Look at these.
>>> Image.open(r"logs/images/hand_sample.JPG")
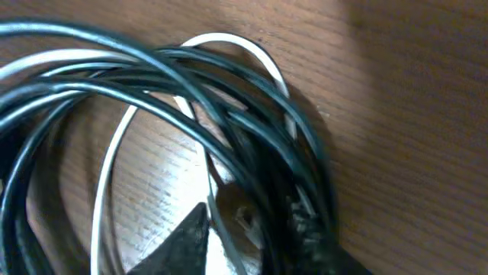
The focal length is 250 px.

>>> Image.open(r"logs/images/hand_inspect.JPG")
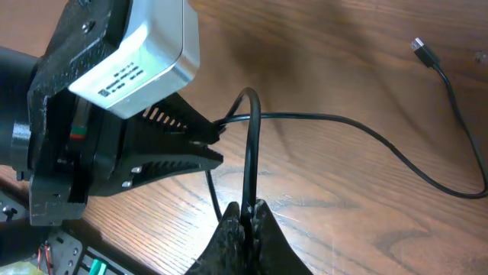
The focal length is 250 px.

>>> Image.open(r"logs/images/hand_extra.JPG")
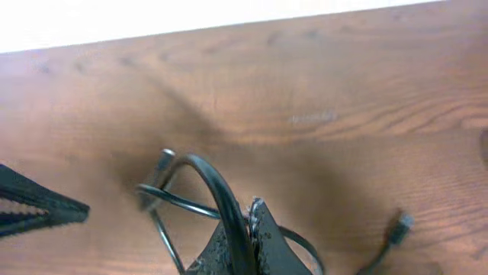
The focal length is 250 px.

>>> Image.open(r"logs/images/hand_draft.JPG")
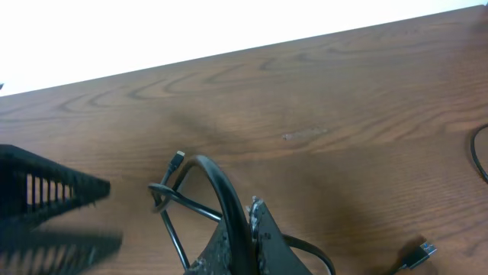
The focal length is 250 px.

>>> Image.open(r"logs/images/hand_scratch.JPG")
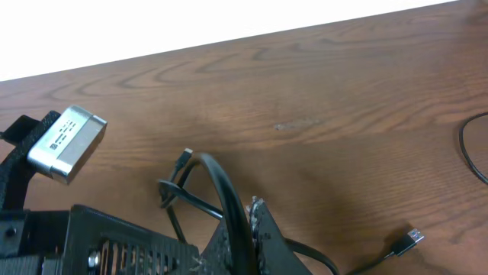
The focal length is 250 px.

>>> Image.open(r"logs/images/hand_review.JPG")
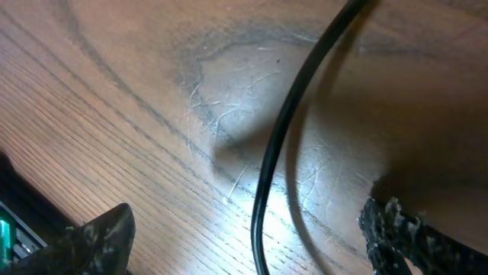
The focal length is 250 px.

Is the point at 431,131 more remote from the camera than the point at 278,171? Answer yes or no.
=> No.
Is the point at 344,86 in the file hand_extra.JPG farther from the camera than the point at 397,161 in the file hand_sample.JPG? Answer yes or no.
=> Yes.
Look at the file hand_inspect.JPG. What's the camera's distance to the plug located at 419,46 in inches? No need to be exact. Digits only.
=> 13
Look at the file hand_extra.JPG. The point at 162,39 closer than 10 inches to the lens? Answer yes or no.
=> No.
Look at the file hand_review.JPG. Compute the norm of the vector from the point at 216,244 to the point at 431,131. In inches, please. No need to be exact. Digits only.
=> 4
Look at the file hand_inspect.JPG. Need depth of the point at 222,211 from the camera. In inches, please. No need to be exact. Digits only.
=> 14
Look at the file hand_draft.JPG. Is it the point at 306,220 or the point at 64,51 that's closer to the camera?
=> point at 306,220
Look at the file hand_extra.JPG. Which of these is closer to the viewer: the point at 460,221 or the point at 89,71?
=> point at 460,221
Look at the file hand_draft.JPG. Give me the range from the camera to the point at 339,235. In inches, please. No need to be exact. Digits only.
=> 13
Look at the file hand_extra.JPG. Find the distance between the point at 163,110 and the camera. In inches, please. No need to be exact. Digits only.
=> 18
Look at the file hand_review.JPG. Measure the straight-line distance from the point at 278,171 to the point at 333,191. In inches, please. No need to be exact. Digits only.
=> 1
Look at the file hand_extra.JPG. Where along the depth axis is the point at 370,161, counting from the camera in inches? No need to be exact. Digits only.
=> 15
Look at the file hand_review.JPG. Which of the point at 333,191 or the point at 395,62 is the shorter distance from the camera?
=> point at 395,62
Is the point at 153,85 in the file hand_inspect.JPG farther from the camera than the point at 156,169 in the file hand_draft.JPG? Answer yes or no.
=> No.
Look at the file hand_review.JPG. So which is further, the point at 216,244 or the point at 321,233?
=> point at 216,244
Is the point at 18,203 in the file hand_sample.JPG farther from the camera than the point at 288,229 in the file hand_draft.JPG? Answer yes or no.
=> No.
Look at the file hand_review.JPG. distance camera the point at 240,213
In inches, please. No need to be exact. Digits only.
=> 5
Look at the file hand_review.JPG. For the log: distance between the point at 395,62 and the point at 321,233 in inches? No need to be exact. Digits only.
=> 3
